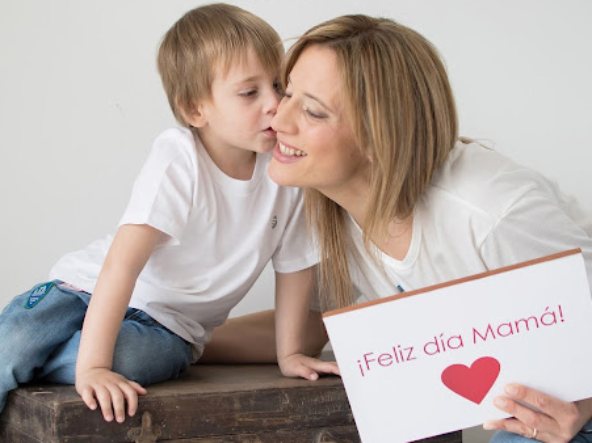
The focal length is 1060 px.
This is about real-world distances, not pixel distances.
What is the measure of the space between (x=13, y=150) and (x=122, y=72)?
0.86 feet

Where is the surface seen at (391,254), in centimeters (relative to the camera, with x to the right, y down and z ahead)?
(14, 5, 153)

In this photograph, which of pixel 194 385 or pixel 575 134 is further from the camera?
pixel 575 134

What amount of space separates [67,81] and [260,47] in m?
0.62

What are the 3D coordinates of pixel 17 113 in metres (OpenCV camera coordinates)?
(-0.54, -0.21, 2.07)

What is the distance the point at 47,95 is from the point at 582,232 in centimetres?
112

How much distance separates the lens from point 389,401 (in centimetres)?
129

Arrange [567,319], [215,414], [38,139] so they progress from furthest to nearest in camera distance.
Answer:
[38,139] → [215,414] → [567,319]

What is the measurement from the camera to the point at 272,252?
1.72m

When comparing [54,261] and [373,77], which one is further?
[54,261]

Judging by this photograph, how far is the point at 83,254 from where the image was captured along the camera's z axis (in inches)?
68.8

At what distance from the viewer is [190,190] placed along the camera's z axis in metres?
1.60

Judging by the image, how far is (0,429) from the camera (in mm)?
1579

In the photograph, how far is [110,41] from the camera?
210 centimetres

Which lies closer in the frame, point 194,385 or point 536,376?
point 536,376

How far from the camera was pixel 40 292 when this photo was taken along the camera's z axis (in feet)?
5.44

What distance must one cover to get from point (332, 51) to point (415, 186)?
8.6 inches

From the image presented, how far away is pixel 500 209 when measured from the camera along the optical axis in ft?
4.51

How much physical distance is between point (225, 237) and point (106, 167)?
54 centimetres

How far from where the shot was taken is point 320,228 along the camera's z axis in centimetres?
161

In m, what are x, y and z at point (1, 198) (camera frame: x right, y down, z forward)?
(-0.58, -0.05, 2.08)

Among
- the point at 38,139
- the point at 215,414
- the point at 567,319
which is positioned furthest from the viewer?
the point at 38,139

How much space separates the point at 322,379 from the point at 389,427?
0.31 m
